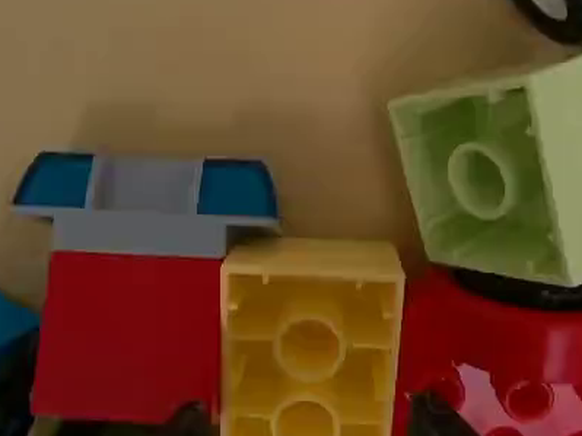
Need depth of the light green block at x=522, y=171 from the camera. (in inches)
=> 3.4
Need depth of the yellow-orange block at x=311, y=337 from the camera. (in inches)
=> 4.0
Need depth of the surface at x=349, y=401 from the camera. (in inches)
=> 4.0
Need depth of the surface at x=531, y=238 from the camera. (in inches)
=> 3.5
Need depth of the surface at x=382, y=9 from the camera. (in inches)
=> 4.3
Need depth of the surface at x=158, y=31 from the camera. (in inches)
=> 4.5
